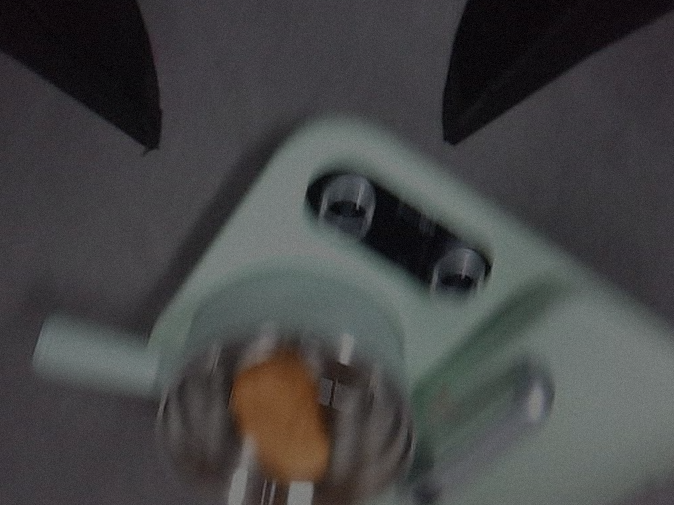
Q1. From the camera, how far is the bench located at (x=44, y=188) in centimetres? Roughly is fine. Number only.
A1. 43

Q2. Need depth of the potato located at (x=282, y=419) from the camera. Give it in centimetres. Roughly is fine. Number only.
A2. 36

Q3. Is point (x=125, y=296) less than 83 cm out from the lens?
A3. Yes.

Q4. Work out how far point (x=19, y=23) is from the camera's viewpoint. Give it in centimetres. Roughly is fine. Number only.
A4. 8

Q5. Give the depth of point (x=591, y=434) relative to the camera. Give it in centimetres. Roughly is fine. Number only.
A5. 41

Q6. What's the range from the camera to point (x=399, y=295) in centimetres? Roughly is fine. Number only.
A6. 41

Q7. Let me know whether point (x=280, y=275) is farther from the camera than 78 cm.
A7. No.

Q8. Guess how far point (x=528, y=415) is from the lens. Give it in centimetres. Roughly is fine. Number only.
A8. 36

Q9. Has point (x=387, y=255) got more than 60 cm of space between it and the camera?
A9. No.

